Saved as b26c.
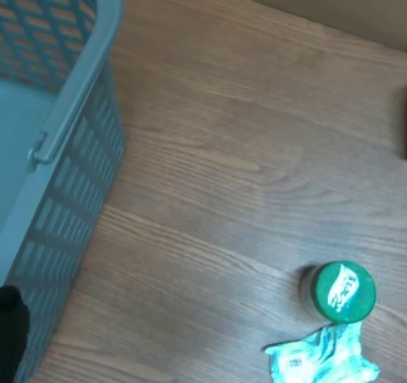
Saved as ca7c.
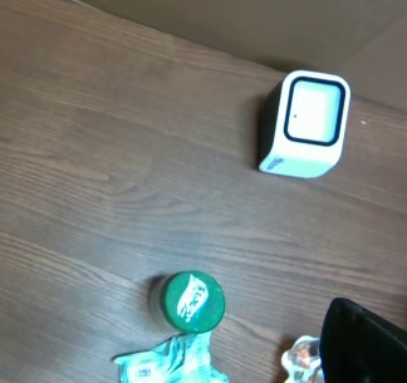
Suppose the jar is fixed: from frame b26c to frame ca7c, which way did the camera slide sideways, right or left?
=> right
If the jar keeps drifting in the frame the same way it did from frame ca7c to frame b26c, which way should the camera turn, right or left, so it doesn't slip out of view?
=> right
